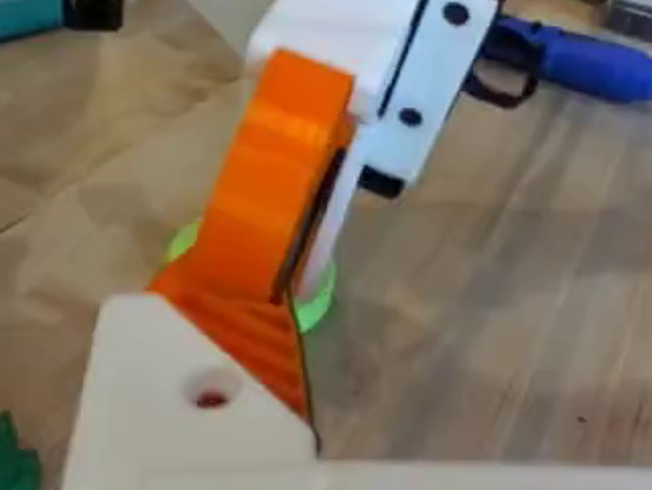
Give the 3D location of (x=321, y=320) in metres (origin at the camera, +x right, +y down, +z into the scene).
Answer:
(-0.002, 0.038, 0.381)

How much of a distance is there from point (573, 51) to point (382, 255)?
0.303 metres

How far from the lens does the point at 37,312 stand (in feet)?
1.164

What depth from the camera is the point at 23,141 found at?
1.499 ft

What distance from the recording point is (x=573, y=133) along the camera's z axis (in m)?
0.576

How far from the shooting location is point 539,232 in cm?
46.9

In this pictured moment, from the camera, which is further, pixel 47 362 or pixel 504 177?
pixel 504 177

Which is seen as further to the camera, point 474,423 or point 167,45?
point 167,45

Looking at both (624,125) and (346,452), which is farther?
(624,125)

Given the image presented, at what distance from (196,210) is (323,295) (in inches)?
4.18

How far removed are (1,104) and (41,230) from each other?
0.442ft

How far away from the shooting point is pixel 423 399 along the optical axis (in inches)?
13.87

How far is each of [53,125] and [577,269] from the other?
34.0 cm

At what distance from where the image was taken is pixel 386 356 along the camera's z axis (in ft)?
1.214

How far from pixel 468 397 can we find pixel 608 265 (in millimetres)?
154

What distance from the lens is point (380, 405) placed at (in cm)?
34.7

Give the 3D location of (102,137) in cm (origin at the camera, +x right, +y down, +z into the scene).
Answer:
(-14.4, -6.9, 47.2)

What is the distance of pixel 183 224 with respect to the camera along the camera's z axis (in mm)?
419

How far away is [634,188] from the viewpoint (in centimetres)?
52.9

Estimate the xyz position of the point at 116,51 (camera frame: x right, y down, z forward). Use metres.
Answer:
(-0.161, -0.149, 0.561)

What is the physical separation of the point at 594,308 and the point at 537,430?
0.335 feet
